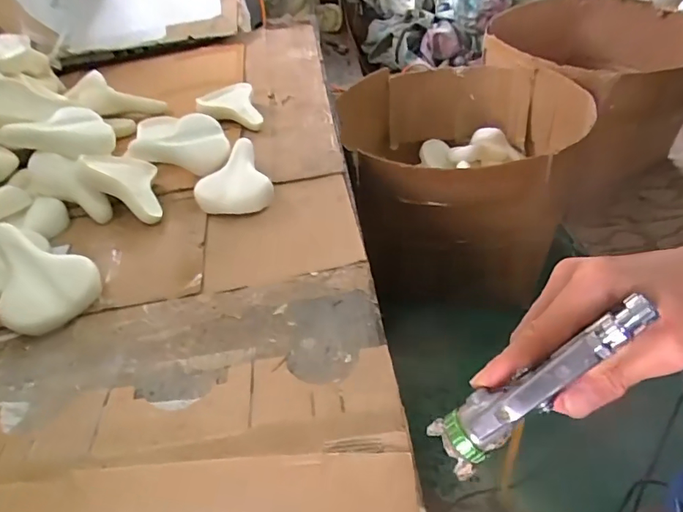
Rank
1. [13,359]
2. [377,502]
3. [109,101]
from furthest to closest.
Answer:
[109,101], [13,359], [377,502]

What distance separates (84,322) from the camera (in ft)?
3.297

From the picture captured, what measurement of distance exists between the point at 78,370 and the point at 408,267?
109.4 centimetres

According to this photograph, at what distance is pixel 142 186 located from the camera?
1288 mm

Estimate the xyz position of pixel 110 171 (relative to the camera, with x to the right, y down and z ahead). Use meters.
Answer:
(-0.602, -0.221, 1.264)

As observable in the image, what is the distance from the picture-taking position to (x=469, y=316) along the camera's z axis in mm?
1764

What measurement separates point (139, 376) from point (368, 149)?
1.609 m

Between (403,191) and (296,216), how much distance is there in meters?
0.395

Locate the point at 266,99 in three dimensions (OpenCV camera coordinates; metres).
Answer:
(-0.269, -0.561, 1.716)

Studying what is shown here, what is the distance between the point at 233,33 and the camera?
7.382 ft

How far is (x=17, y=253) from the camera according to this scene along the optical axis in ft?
3.339

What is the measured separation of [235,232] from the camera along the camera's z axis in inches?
49.05

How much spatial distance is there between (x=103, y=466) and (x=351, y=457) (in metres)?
0.379

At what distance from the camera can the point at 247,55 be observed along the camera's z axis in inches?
85.77

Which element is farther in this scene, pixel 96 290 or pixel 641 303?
pixel 96 290

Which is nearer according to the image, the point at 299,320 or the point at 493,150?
the point at 299,320

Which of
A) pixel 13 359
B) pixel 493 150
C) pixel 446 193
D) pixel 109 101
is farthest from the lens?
pixel 493 150

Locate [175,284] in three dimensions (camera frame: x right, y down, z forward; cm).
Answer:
(-36.9, 6.4, 107.2)

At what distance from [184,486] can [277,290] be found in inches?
17.01

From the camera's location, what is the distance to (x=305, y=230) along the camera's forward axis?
1258mm

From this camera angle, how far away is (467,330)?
170.9cm

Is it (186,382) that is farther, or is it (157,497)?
(186,382)

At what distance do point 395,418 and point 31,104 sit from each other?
1.413 metres
